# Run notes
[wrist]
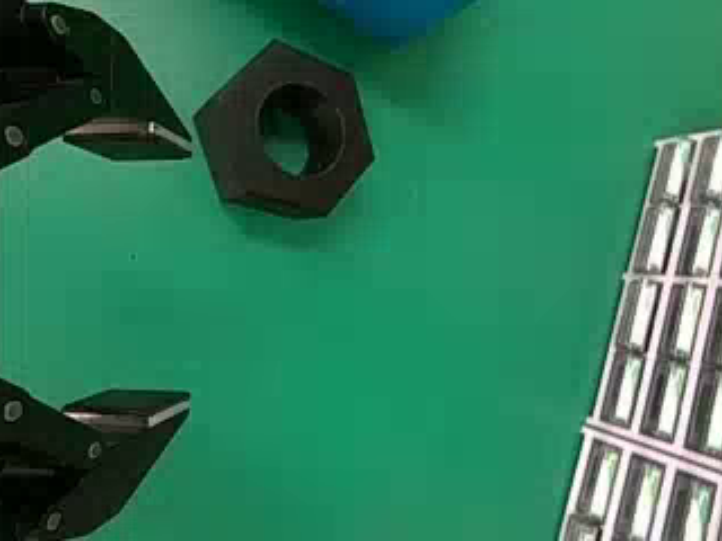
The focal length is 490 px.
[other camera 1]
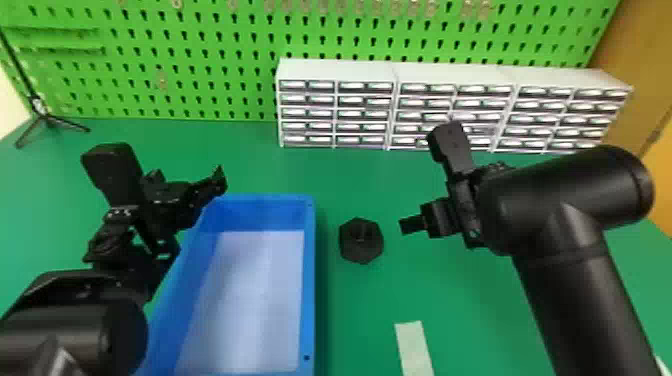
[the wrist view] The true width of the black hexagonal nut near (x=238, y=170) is 10 cm.
